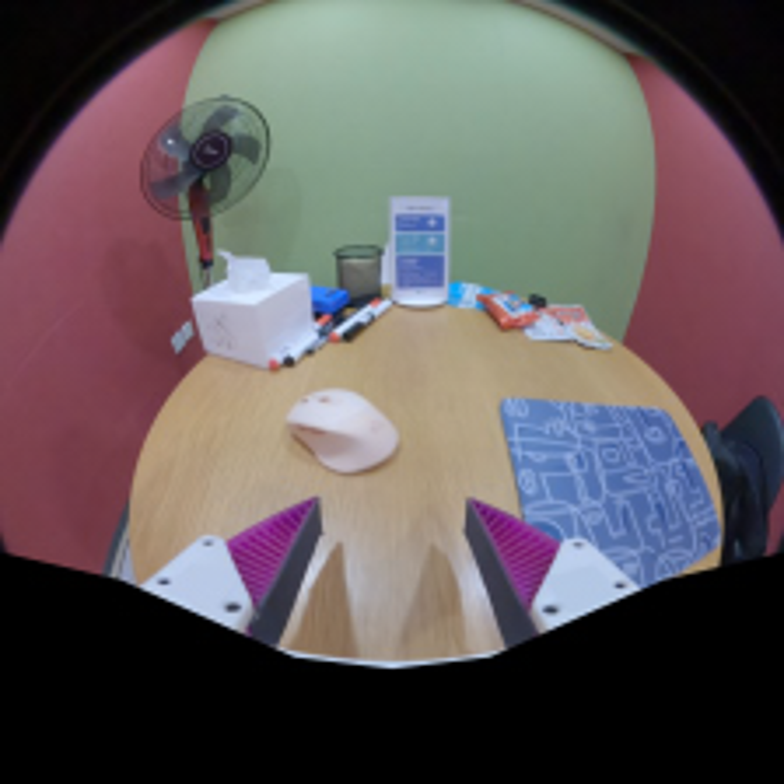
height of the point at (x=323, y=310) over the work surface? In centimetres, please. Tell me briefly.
Measured up from the work surface, the point at (x=323, y=310) is at 2.2 cm.

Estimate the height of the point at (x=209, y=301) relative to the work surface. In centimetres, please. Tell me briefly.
Relative to the work surface, the height of the point at (x=209, y=301) is 9.0 cm.

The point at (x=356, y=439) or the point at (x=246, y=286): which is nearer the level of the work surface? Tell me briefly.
The one that's lower is the point at (x=356, y=439).

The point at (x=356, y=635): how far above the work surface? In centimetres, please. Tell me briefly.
Relative to the work surface, the height of the point at (x=356, y=635) is 0.0 cm.

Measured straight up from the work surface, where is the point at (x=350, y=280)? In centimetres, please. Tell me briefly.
Relative to the work surface, the height of the point at (x=350, y=280) is 5.3 cm.

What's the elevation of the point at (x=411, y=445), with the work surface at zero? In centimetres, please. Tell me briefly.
Measured up from the work surface, the point at (x=411, y=445) is at 0.0 cm.

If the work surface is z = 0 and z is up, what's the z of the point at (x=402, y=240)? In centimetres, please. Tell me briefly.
Measured up from the work surface, the point at (x=402, y=240) is at 12.2 cm.

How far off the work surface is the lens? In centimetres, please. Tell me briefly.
The lens's height over the work surface is 21.7 cm.

